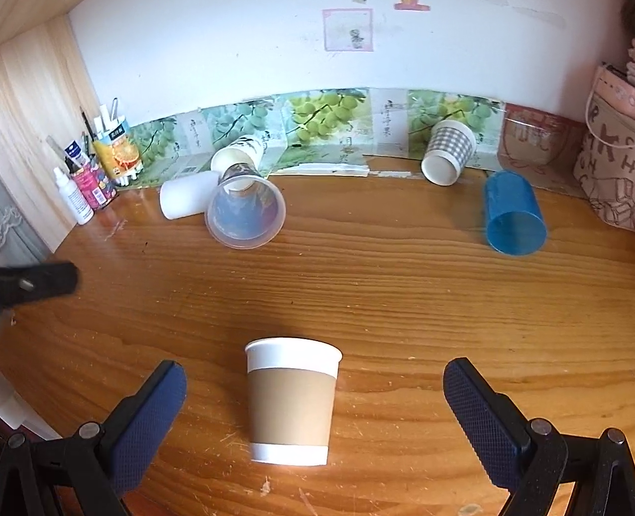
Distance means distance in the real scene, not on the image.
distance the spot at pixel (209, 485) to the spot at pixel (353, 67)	53.6cm
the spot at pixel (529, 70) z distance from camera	31.8cm
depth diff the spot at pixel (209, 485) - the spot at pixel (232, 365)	-7.6cm
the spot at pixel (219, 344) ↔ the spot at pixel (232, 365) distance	2.7cm
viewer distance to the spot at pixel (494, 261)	30.0cm
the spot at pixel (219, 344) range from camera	28.0cm
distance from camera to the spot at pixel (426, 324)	26.5cm
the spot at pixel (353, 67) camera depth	40.4cm
